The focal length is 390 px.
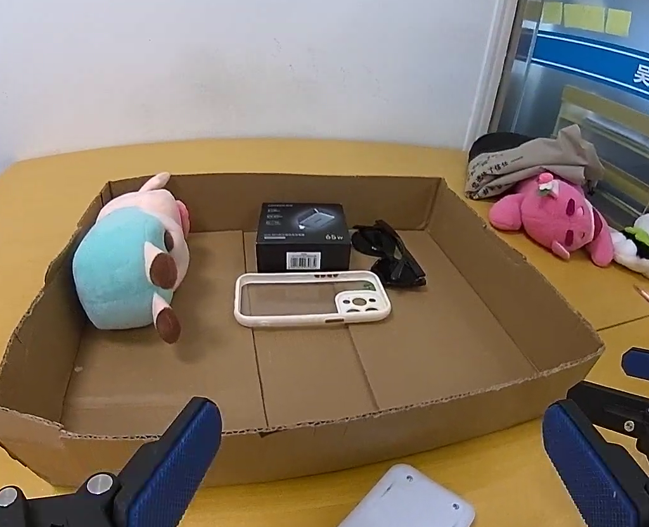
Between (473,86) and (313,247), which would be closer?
(313,247)

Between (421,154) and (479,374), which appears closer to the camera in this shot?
(479,374)

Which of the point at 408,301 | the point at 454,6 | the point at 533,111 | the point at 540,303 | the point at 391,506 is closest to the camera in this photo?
the point at 391,506

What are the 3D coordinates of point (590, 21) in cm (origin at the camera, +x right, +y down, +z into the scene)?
(66.9, -67.2, 70.9)

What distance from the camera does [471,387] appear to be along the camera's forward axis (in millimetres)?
309

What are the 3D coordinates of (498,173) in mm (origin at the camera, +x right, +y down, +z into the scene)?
(331, -180, 690)

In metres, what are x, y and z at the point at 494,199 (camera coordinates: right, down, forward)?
(0.342, -0.134, 0.734)

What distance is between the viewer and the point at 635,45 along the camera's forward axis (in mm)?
598

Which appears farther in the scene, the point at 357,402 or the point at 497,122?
the point at 497,122

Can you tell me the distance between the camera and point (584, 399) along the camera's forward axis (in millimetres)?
142

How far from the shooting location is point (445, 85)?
39.41 inches

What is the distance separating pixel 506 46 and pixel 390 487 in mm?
1192

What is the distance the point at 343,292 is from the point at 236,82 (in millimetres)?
705

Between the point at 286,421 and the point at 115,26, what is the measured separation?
0.928 m

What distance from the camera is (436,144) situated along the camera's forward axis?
3.613 ft

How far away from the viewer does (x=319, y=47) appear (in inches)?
34.13

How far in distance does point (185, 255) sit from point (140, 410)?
15.8 centimetres

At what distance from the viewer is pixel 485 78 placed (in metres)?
1.006

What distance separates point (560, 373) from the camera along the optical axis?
0.231m

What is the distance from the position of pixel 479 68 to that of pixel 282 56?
1.895 feet

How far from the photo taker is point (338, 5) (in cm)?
81.4

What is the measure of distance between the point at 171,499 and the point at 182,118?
0.955 m

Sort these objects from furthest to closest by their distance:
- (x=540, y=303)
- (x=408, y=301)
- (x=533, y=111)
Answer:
(x=533, y=111) → (x=408, y=301) → (x=540, y=303)
